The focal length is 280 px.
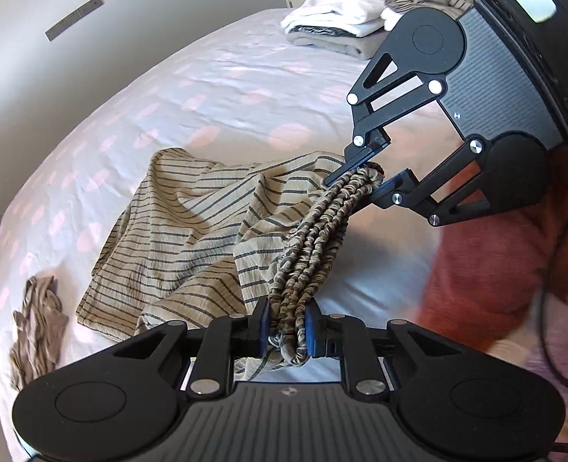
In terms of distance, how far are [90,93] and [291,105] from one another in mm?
1790

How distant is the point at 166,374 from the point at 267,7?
274.3 centimetres

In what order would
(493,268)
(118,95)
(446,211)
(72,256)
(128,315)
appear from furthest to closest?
(118,95) > (72,256) > (128,315) > (493,268) > (446,211)

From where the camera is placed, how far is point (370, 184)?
176 millimetres

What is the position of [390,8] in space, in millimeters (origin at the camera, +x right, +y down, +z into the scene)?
(215, -459, 412)

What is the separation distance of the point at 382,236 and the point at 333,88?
1.181 feet

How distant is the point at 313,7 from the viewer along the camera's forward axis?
560 millimetres

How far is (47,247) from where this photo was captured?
0.485 m

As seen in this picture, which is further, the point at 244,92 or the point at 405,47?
the point at 244,92

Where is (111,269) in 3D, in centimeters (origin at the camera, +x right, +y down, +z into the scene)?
(-23.6, 5.1, 33.1)

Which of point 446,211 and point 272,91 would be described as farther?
point 272,91

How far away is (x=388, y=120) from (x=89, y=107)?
211.2cm

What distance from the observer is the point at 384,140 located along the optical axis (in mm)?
158

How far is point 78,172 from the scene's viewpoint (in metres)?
0.630

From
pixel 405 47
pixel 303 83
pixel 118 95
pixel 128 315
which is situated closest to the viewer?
pixel 405 47

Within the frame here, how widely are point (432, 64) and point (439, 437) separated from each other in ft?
0.528

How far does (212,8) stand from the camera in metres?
1.640

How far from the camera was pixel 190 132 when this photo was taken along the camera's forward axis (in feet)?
1.797

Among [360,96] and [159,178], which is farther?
[159,178]

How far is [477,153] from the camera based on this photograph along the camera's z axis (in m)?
0.122

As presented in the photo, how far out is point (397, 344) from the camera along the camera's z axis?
7.7 cm

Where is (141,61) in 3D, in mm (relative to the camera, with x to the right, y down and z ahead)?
(-1032, -1221, 1562)

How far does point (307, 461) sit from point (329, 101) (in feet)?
1.765
